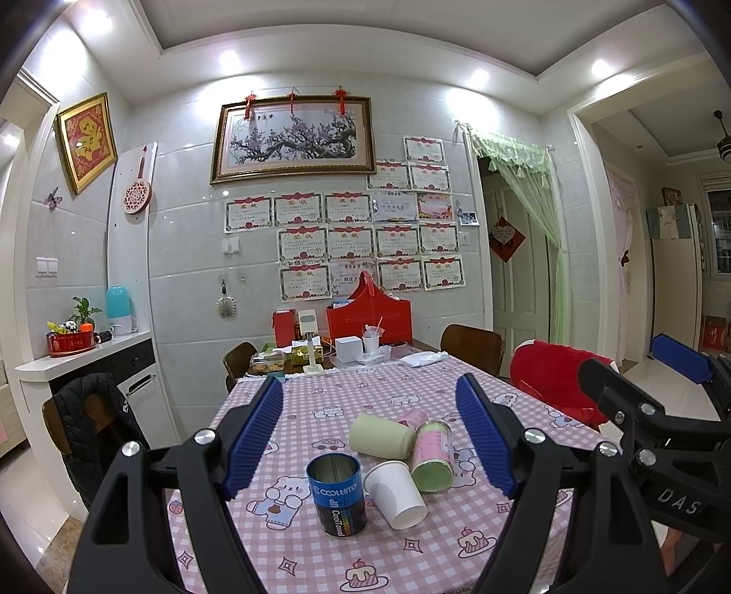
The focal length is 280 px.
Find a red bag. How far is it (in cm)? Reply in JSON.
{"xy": [369, 315], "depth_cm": 137.5}
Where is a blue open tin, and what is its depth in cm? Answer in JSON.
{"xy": [337, 493], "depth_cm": 27.1}
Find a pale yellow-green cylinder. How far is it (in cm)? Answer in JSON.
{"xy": [381, 437], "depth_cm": 46.1}
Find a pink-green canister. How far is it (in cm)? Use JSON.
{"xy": [431, 455], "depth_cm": 37.6}
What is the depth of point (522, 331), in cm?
234.1
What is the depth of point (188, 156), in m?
1.28
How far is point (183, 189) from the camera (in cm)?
129.5
